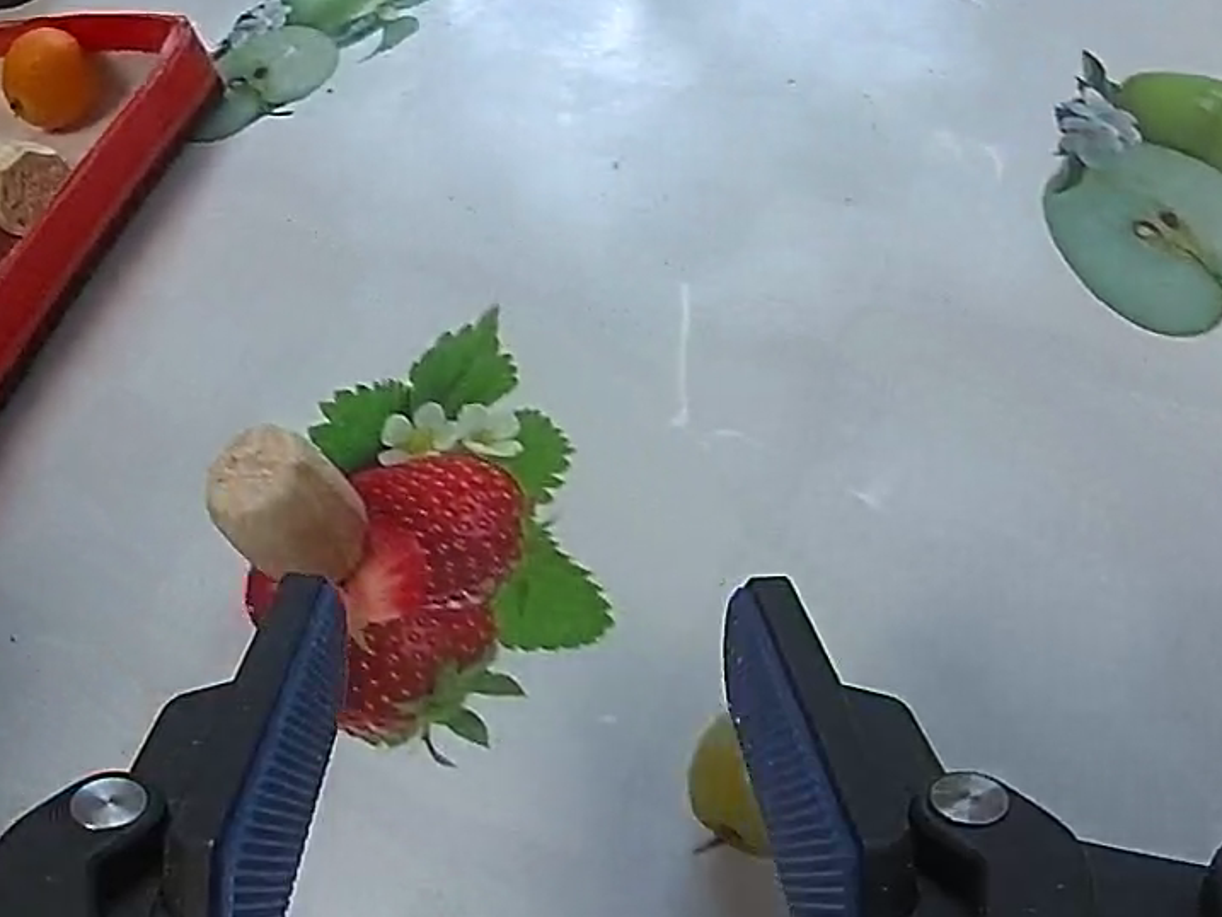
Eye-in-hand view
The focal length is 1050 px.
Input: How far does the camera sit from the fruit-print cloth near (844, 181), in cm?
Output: Its depth is about 23.4 centimeters.
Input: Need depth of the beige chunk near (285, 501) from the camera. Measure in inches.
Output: 7.2 inches or so.
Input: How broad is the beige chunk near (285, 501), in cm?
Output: It's about 2.4 centimeters across.
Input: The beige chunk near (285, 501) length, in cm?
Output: Looks like 3.5 centimeters.
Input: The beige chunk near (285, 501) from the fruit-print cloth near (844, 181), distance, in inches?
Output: Close to 5.6 inches.
